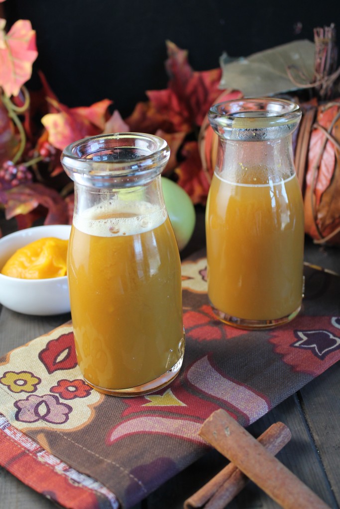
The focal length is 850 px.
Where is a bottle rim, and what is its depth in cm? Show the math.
Position in the image: (109, 162)
Edges: (61, 164), (169, 154)
Size in the image = sqrt((169 - 61)**2 + (164 - 154)**2) = 108 px
Actual size ~ 5.5 cm
Distance from the camera = focal length * actual size / size in the image = 850 * 5.5 / 108 = 43.3 cm
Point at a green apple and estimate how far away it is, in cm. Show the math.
Position in the image: (178, 211)
Edges: (169, 178), (187, 243)
Size in the image = sqrt((187 - 169)**2 + (243 - 178)**2) = 67 px
Actual size ~ 5.1 cm
Distance from the camera = focal length * actual size / size in the image = 850 * 5.1 / 67 = 64.7 cm
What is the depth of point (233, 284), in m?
0.53
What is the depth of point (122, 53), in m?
0.75
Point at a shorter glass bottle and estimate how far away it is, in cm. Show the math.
Position in the image: (123, 265)
Edges: (114, 134), (133, 393)
Size in the image = sqrt((133 - 114)**2 + (393 - 134)**2) = 260 px
Actual size ~ 13.9 cm
Distance from the camera = focal length * actual size / size in the image = 850 * 13.9 / 260 = 45.4 cm
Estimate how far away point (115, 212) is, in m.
0.45
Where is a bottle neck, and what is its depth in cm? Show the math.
Position in the image: (120, 198)
Edges: (75, 200), (163, 196)
Size in the image = sqrt((163 - 75)**2 + (200 - 196)**2) = 88 px
Actual size ~ 4.6 cm
Distance from the camera = focal length * actual size / size in the image = 850 * 4.6 / 88 = 44.4 cm
